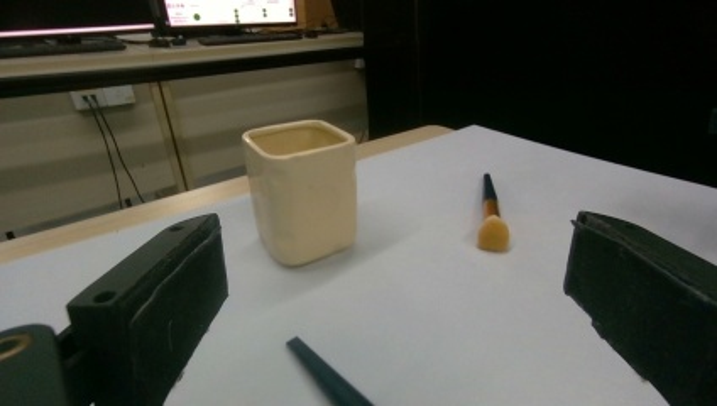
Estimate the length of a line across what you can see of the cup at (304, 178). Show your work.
Real span ≈ 13.1 cm
Edge pixels: (296, 123), (316, 260)
Span in the image = √((316 − 296)² + (260 − 123)²) = 138 px
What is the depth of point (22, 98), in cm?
106.3
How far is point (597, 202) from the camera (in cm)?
43.3
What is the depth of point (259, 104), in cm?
157.1
